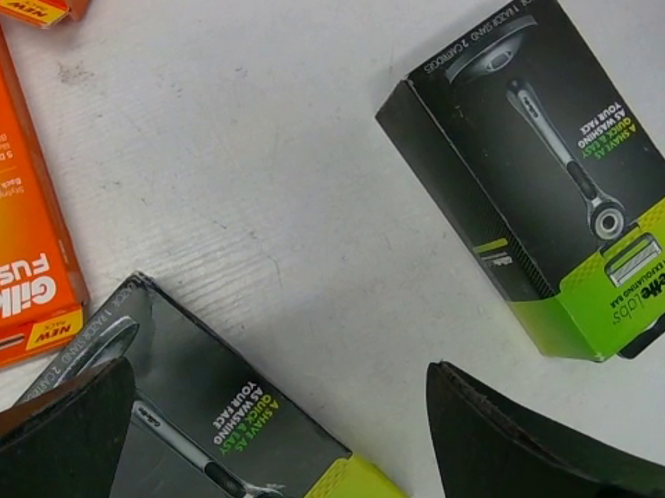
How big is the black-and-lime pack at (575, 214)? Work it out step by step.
Real size ≈ 19.7 cm
Opposite edges: (454, 42), (660, 334)
Size in the image = √((660 - 454)² + (334 - 42)²) = 357 px
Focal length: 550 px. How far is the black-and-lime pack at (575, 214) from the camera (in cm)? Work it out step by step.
Depth = focal length · real size / size in the image = 550 · 19.7 / 357 = 30.4 cm
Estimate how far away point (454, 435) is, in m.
0.124
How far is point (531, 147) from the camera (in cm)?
27.8
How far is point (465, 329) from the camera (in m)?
0.328
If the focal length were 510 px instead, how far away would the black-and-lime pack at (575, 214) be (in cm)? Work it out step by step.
Depth = focal length · real size / size in the image = 510 · 19.7 / 357 = 28.1 cm
